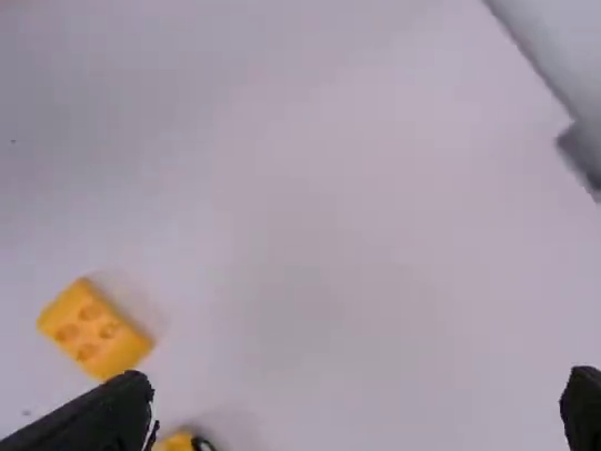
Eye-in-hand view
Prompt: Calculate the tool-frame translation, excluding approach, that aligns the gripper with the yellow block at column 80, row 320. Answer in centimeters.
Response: 16.1 centimeters left, 8.1 centimeters down.

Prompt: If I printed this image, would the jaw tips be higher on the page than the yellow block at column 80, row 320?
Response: No.

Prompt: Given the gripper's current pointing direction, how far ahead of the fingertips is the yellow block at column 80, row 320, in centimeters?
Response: 13.2 centimeters.

